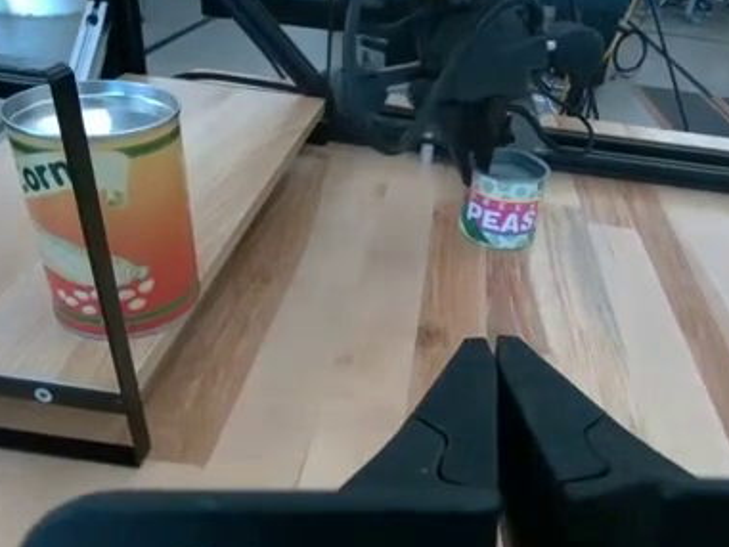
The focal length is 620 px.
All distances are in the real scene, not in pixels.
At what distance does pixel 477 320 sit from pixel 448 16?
190 mm

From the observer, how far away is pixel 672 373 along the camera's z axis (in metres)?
0.36

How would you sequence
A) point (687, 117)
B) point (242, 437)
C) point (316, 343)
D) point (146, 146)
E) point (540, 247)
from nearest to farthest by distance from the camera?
point (146, 146), point (242, 437), point (316, 343), point (540, 247), point (687, 117)

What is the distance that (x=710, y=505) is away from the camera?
0.118 feet

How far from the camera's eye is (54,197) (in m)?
0.26

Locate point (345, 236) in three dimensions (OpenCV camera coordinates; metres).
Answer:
(-0.013, -0.028, 0.476)

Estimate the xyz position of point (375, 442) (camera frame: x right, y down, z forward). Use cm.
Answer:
(0.6, 8.4, 31.0)

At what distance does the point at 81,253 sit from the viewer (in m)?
0.27

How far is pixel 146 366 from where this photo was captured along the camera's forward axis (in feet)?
0.94

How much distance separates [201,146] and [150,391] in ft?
0.71

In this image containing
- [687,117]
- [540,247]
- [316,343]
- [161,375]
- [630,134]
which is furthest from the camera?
[687,117]

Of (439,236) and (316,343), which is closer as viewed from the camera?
(316,343)

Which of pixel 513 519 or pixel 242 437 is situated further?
pixel 242 437

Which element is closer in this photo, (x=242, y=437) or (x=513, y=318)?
(x=242, y=437)

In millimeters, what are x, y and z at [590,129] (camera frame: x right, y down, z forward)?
(250, -160, 664)

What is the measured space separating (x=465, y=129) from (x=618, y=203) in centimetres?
20.7

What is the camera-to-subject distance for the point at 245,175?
445 millimetres

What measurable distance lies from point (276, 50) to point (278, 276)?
271 millimetres

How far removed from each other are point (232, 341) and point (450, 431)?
0.31 meters

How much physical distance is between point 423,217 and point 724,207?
0.980 feet

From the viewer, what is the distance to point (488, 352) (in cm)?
9.6

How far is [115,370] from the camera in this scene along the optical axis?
261mm

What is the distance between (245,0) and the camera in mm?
575
